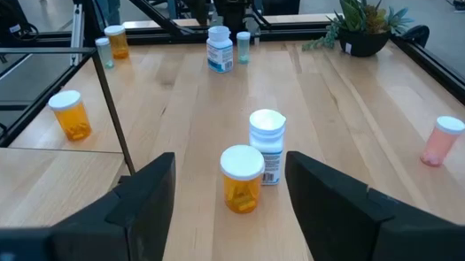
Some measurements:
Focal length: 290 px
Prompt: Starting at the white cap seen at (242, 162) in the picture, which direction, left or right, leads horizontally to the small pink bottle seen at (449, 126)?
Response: Right

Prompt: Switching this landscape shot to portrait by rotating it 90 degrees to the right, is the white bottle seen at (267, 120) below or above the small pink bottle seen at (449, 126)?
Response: Above

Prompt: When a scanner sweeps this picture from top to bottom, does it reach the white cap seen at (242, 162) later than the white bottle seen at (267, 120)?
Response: Yes

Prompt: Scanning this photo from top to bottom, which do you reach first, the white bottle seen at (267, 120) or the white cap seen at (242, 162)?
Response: The white bottle

